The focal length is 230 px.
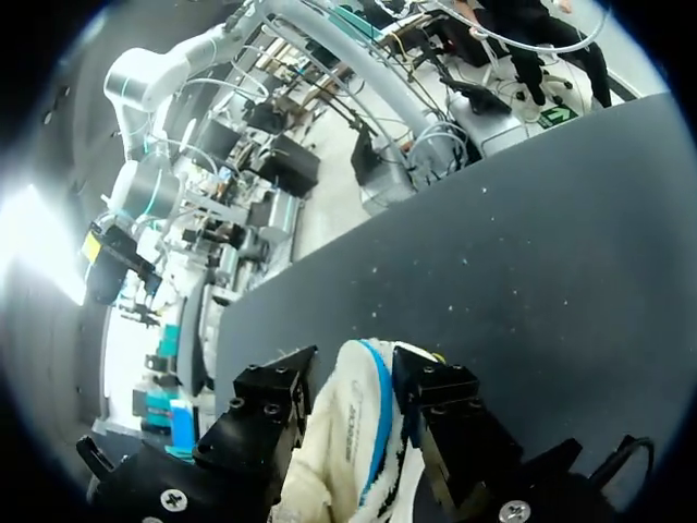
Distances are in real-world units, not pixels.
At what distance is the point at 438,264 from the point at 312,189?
2.119 metres

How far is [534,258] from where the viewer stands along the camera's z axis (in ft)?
0.401

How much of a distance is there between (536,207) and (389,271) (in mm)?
141

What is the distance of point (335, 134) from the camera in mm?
2224

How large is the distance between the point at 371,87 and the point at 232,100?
15.157 feet

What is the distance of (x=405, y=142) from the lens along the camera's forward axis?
4.075 feet

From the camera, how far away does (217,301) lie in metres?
1.181

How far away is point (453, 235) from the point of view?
0.572ft

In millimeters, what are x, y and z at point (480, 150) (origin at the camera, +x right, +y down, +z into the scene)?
(471, -435, 686)

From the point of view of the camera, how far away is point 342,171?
5.948 feet

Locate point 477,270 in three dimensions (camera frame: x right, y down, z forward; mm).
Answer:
(90, 2, 151)

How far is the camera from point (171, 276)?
10.646 feet

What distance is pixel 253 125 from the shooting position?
313.5cm

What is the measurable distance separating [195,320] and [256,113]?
3.584 meters

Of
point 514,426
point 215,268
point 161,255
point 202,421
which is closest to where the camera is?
point 514,426

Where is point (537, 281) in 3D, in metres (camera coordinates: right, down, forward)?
(0.121, 0.009, 0.117)

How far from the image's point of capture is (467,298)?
151mm

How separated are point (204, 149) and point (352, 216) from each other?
1574 millimetres

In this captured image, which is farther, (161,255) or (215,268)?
(215,268)

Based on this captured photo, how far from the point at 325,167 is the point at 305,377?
2277 mm

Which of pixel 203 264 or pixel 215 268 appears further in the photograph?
pixel 203 264

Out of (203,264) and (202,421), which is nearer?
(202,421)

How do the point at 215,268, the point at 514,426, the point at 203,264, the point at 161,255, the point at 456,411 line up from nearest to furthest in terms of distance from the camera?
1. the point at 456,411
2. the point at 514,426
3. the point at 161,255
4. the point at 215,268
5. the point at 203,264
